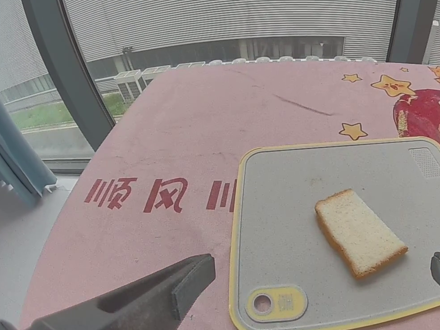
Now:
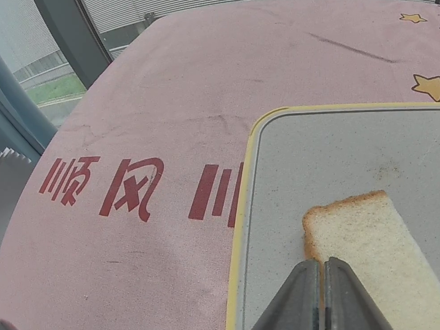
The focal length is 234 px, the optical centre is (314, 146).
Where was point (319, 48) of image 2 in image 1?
[282, 107]
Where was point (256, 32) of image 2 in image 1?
[239, 93]
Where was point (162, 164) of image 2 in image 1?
[186, 181]
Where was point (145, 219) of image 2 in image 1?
[178, 211]
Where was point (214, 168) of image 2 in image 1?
[219, 182]
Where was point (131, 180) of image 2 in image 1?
[165, 191]
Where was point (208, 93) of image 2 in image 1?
[210, 138]
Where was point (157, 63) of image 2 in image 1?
[167, 113]
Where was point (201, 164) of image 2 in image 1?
[211, 180]
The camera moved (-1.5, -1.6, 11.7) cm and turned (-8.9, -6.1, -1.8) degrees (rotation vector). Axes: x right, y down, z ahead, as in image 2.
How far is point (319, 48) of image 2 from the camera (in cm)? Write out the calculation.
Match in image 1: (282, 107)
Lens distortion: too large to triangulate
Depth: about 23.0 cm
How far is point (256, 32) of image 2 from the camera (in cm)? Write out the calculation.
Match in image 1: (239, 93)
Lens distortion: too large to triangulate
Depth: about 26.2 cm
